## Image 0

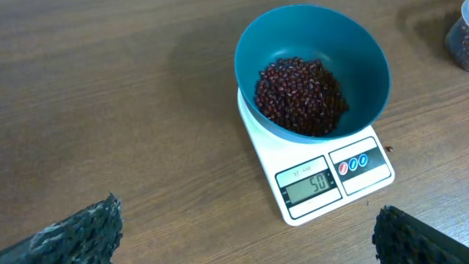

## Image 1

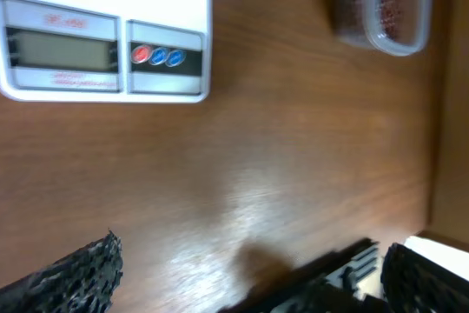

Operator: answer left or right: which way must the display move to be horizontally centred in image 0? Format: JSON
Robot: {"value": "left"}
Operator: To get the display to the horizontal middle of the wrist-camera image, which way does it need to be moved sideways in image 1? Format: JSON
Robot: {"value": "right"}
